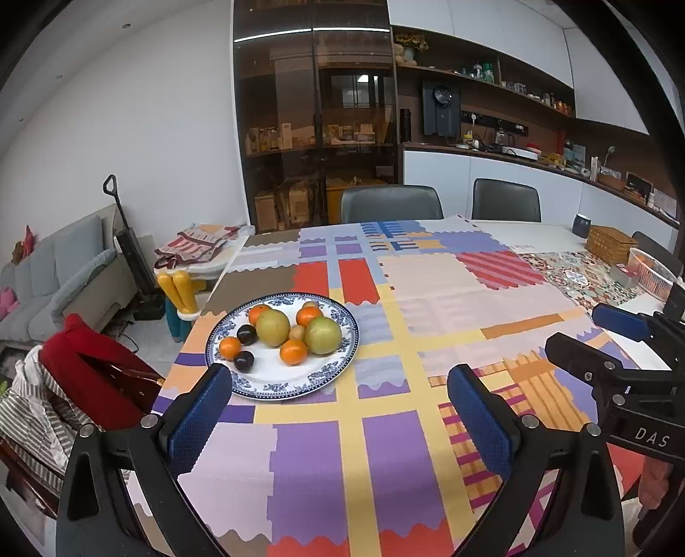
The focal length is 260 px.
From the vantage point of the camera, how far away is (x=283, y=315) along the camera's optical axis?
35.0cm

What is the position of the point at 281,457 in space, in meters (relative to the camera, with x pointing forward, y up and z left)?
(0.220, -0.165, 0.057)

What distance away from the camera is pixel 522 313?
38.1 cm

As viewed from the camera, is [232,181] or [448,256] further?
[232,181]

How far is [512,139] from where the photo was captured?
134.4 cm

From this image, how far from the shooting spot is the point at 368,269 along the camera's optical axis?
21.34 inches

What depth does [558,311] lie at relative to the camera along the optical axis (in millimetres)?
373

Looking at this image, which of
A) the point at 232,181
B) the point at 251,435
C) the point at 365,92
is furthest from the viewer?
the point at 232,181

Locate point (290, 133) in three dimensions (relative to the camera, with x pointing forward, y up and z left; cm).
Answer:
(122.0, 84.9, 26.5)

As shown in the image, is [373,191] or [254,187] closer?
[373,191]

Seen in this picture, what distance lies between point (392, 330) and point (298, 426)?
0.637ft

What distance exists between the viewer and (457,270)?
1.720 ft

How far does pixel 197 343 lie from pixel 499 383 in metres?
0.43

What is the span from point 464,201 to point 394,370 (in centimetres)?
131.9

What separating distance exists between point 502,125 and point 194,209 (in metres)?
2.32

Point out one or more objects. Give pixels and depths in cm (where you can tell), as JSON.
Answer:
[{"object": "blue-patterned white plate", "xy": [273, 386], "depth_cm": 28.6}, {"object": "clear basket", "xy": [651, 272]}]

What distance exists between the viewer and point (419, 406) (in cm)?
26.3

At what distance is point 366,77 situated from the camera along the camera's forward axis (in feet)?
3.75
